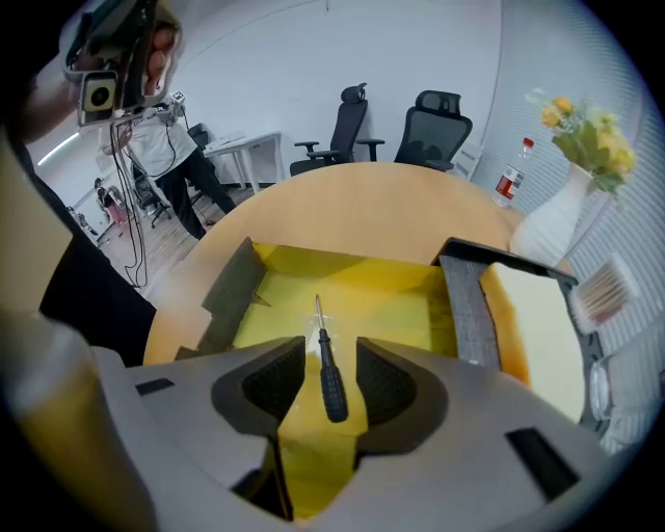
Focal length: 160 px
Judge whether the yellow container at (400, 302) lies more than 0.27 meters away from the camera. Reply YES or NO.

NO

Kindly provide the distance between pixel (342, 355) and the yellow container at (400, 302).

0.081 meters

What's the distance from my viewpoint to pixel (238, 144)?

1.134 meters

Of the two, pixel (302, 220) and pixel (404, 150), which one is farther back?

Pixel (404, 150)

